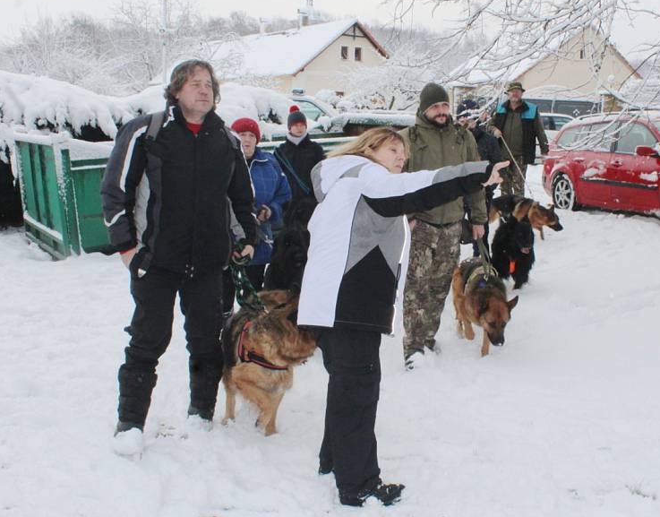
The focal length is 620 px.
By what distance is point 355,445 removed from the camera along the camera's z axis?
278 centimetres

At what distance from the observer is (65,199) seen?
7320 mm

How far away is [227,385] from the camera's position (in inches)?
141

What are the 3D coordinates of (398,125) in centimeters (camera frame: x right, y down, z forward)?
(121, -233, 1091)

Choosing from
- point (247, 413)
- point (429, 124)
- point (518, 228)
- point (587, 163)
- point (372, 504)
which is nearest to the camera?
point (372, 504)

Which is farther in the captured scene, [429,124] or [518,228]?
[518,228]

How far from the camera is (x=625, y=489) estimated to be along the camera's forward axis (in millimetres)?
2939

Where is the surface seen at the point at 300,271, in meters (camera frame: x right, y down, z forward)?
(-0.22, 0.09, 4.56)

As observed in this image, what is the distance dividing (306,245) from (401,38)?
220 cm

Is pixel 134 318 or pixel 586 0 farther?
pixel 586 0

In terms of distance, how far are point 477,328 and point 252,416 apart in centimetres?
279

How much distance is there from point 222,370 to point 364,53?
44.3 meters

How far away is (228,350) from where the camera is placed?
11.8ft

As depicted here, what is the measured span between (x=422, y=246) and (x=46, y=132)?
618 centimetres

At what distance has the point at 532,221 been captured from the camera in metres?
8.03

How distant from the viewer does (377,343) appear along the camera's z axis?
2812 mm

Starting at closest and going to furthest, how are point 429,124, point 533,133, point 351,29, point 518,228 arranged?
1. point 429,124
2. point 518,228
3. point 533,133
4. point 351,29

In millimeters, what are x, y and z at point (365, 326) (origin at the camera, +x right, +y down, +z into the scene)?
(156, 296, 2708)

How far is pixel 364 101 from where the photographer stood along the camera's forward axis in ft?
98.0

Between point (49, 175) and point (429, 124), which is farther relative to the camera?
point (49, 175)

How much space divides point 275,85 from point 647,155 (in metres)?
28.7

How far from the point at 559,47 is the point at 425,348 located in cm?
255

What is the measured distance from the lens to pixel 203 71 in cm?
306
